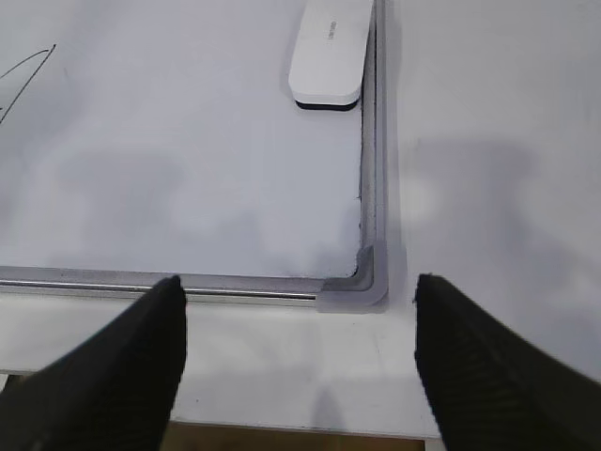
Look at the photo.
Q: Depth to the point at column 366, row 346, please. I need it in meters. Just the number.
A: 0.289
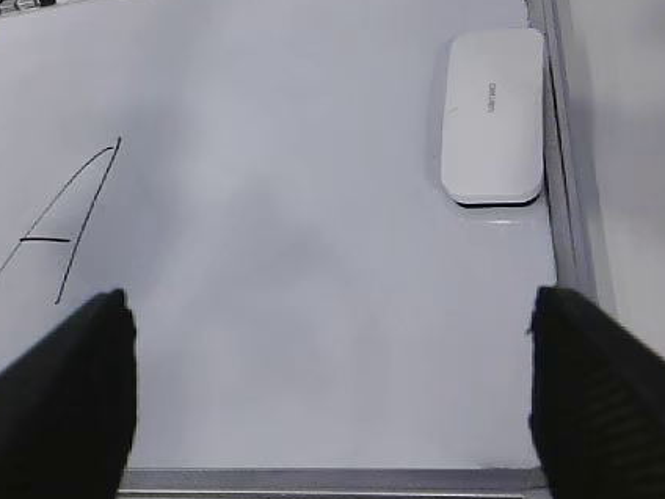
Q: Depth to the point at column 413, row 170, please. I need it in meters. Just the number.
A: 0.506
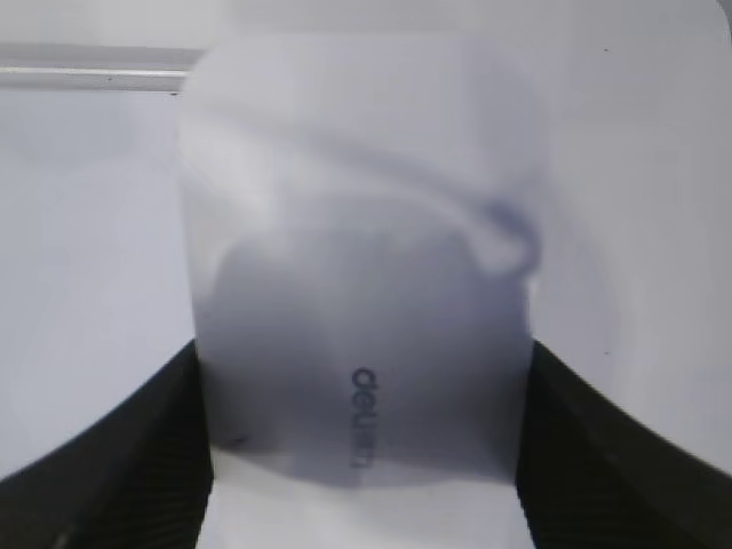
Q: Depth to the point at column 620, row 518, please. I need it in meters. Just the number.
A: 0.067
